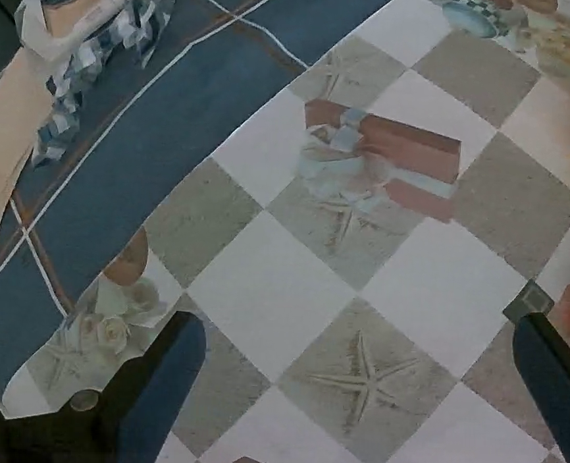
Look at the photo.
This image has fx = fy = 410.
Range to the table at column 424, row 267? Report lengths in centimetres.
18.7 centimetres.
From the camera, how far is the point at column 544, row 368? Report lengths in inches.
3.2 inches.
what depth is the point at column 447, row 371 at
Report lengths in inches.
6.7 inches.
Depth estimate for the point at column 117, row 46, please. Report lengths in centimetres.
27.5 centimetres.
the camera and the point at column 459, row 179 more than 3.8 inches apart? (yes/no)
Yes.
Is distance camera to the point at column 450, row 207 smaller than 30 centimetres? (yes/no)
Yes.
